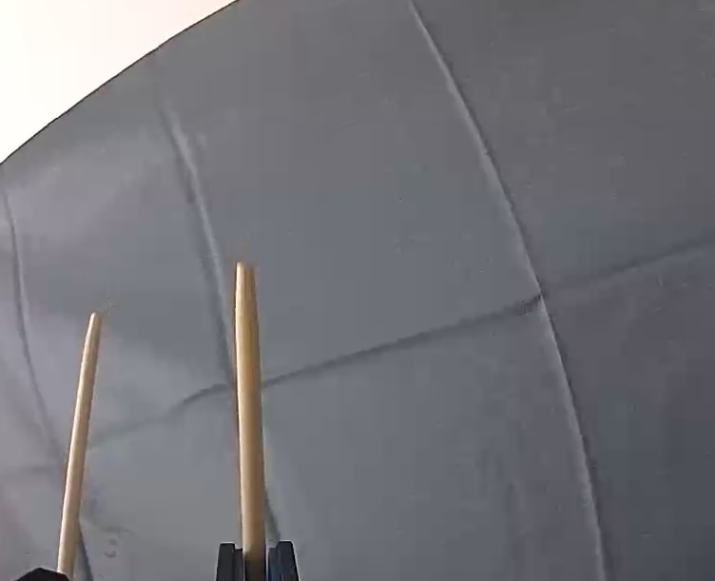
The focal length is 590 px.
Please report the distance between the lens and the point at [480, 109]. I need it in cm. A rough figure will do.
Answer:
Approximately 36 centimetres
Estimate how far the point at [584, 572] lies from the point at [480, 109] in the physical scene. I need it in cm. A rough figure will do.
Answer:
Approximately 28 centimetres
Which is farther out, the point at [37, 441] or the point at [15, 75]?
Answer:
The point at [15, 75]
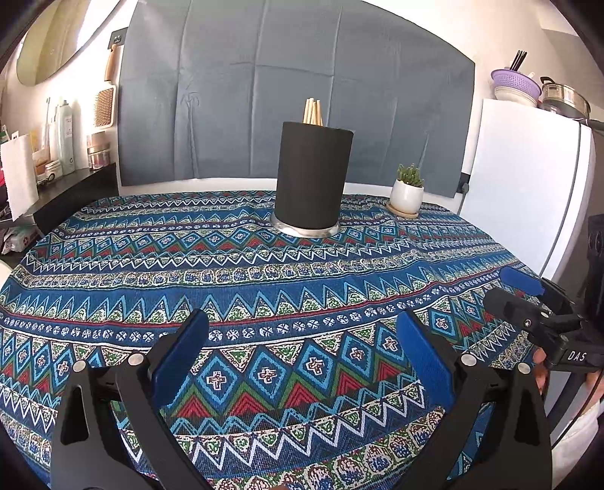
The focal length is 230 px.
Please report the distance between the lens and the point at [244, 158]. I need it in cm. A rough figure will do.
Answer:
Approximately 56 centimetres
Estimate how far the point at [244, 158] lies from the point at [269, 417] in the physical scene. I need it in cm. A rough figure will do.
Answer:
Approximately 57 centimetres
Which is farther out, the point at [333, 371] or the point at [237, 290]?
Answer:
The point at [237, 290]
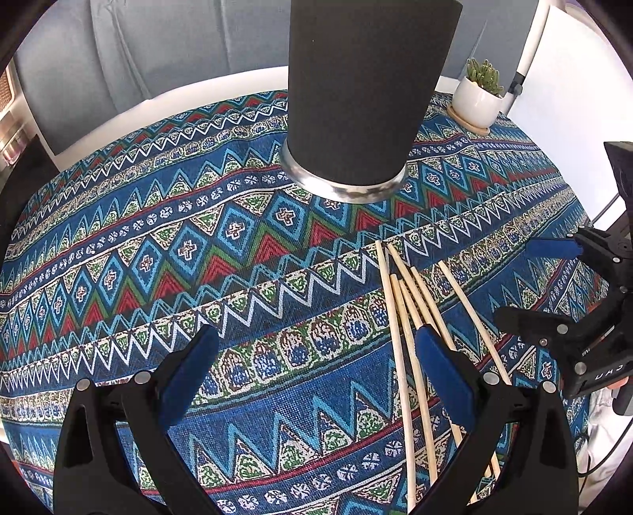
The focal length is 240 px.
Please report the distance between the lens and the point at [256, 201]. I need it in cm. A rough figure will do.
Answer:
Approximately 17 centimetres
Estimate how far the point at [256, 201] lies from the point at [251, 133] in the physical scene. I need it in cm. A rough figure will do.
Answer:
Approximately 10 centimetres
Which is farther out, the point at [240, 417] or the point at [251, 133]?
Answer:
The point at [251, 133]
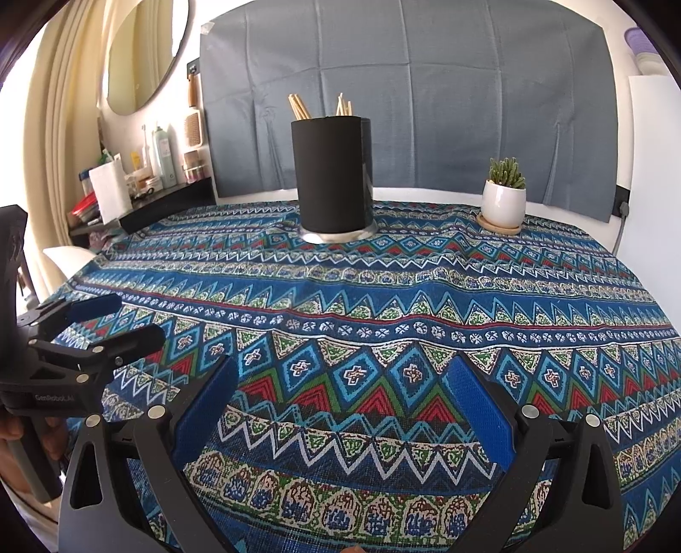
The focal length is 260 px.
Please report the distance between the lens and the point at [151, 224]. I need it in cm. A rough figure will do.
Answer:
Approximately 52 centimetres
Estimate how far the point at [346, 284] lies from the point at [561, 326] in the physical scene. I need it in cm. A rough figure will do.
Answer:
Approximately 21 centimetres
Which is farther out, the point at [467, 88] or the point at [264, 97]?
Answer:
The point at [264, 97]
